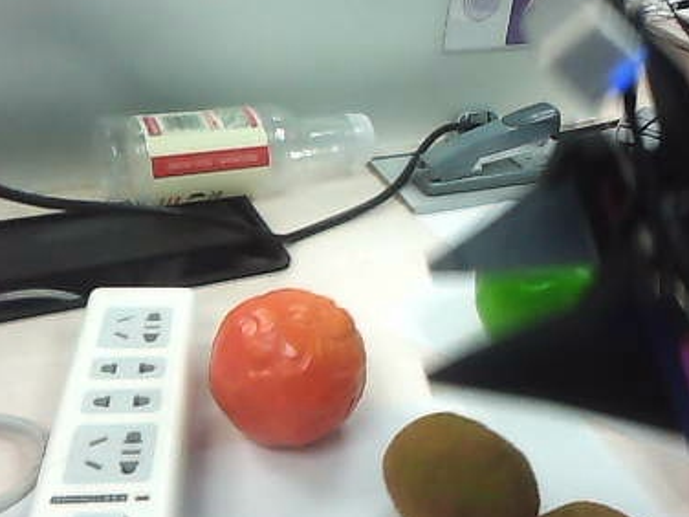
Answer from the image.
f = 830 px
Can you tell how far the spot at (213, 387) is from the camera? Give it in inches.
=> 15.1 inches
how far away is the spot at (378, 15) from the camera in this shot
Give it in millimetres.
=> 637 millimetres
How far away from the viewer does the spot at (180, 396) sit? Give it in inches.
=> 15.3 inches
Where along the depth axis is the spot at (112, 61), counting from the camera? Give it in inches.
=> 22.9 inches
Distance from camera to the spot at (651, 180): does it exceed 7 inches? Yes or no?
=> yes
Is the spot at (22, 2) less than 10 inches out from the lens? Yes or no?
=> no
